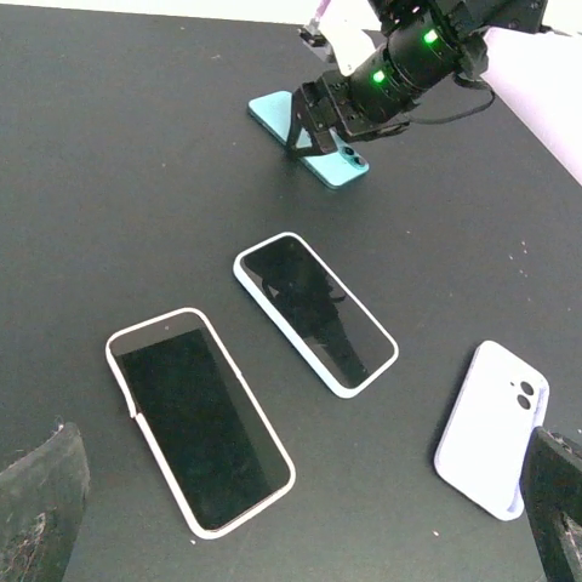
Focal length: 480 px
The lavender phone case at (494, 427) lies at roughly 40.6 centimetres from the camera.
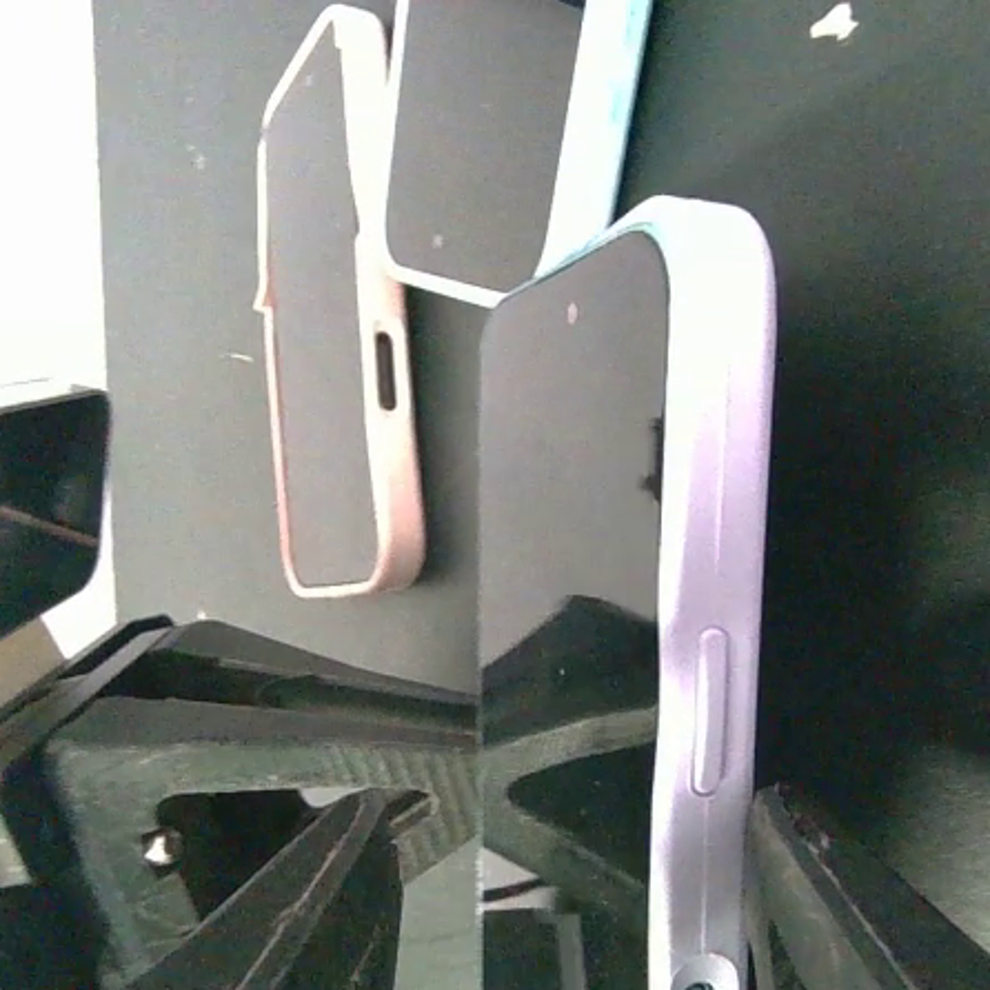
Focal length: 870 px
The phone case at (720, 445) lies at roughly 8.7 centimetres from the camera.
